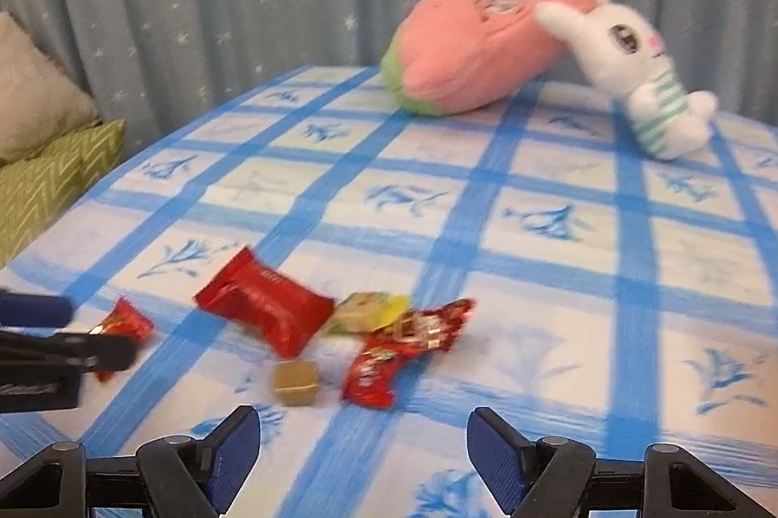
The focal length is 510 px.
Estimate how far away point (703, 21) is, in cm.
47.1
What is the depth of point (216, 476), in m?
0.09
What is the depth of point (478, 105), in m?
0.47
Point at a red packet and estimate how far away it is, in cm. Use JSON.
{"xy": [249, 293], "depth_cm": 25.0}
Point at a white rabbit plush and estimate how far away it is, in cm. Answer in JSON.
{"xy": [613, 42], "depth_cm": 34.5}
